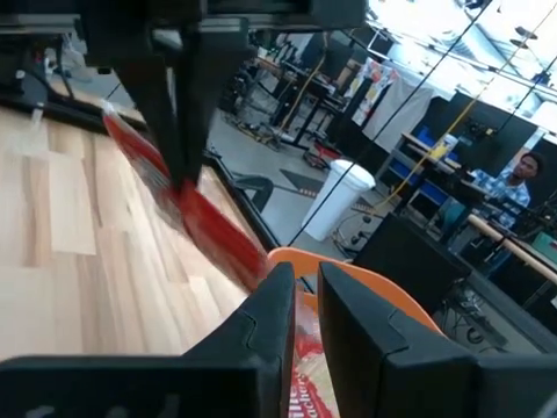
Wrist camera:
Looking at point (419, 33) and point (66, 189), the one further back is point (419, 33).
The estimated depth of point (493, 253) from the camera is 2.50 m.
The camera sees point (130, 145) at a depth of 0.17 m.
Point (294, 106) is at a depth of 4.62 m.
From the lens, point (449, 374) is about 0.04 m away.
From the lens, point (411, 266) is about 2.32 m away.
